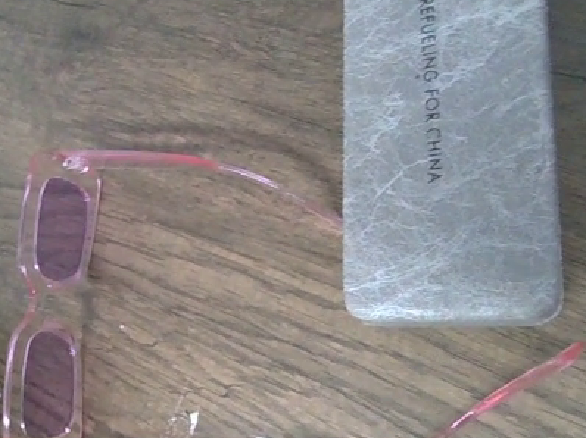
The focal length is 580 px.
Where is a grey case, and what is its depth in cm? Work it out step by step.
Location: (451, 180)
Endpoints: (345, 127), (551, 127)
Apparent size = 551 - 345 = 206 px
Physical size: about 6.5 cm
Depth = focal length * physical size / apparent size = 580 * 6.5 / 206 = 18.3 cm
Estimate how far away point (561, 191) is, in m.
0.199
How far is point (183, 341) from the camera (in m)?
0.266
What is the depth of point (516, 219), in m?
0.173
